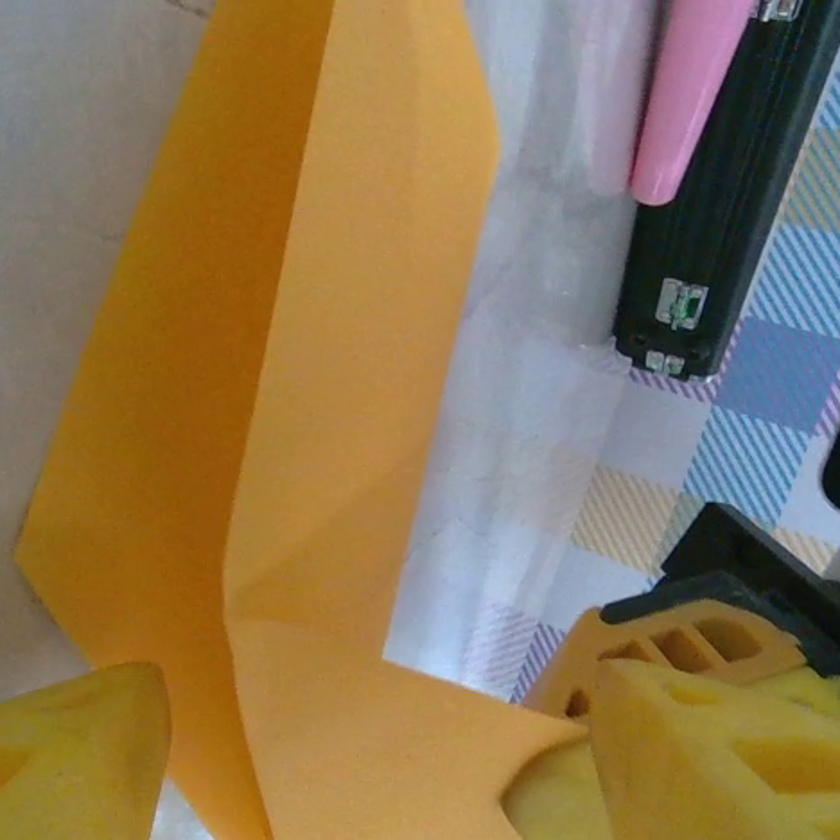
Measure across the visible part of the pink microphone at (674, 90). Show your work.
Physical size ≈ 2.6 cm
Edge pixels: (654, 81), (711, 106)
Size in the image = sqrt((711 - 654)^2 + (106 - 81)^2) = 62 px
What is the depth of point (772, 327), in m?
0.624
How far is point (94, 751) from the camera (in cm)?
7.1
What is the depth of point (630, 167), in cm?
33.6
